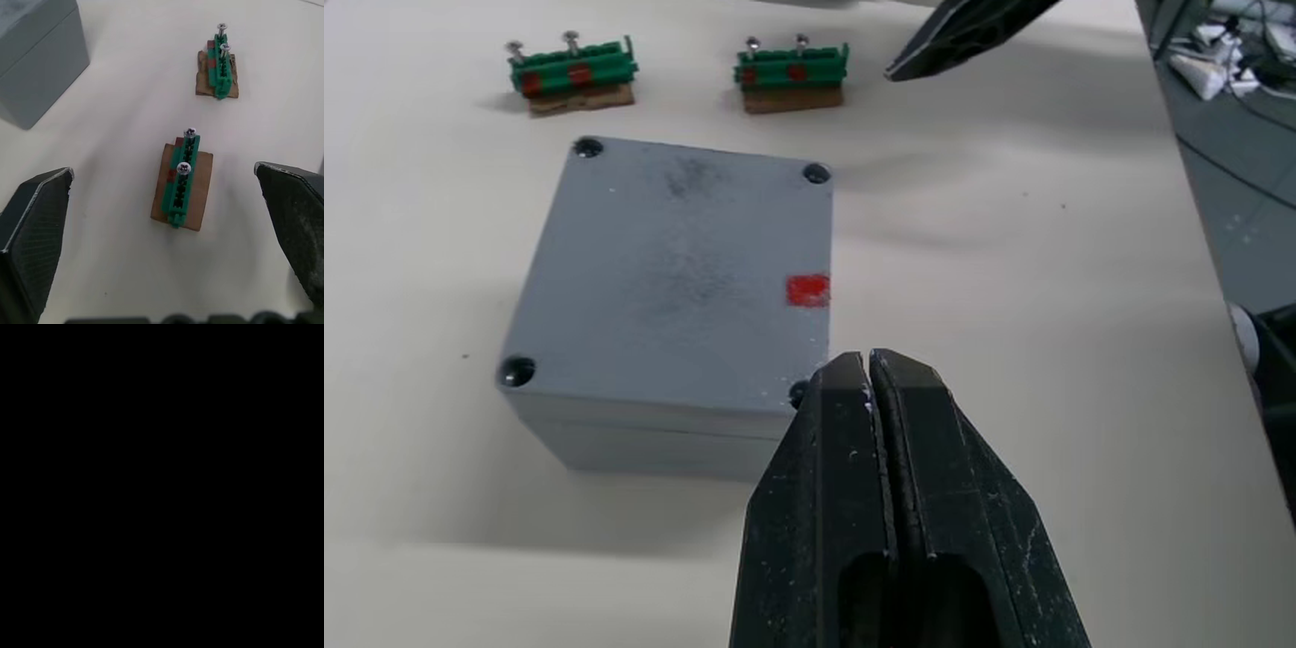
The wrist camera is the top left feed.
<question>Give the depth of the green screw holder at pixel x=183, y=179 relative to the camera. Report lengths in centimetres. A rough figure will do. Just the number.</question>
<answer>13</answer>
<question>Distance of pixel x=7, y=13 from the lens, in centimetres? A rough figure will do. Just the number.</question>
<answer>12</answer>
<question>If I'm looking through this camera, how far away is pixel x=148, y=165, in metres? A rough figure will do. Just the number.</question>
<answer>0.15</answer>
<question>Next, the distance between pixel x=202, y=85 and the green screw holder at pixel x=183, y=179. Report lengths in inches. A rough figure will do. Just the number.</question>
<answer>3</answer>
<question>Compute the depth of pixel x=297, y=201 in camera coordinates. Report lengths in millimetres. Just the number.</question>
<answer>78</answer>
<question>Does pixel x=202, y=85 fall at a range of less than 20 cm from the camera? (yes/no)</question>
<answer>yes</answer>
